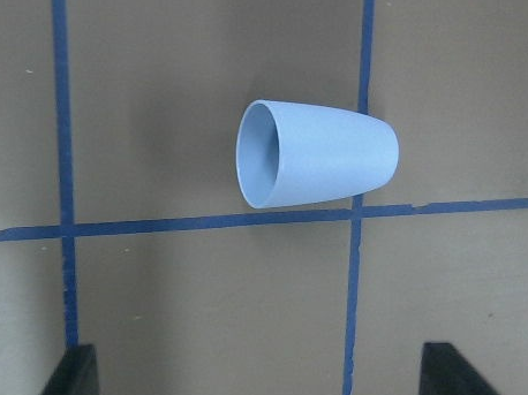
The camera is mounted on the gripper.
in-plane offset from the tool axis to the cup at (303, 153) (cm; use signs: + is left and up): (-4.1, 4.4)
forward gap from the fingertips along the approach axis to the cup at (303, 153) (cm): 22.1
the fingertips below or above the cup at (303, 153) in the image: below
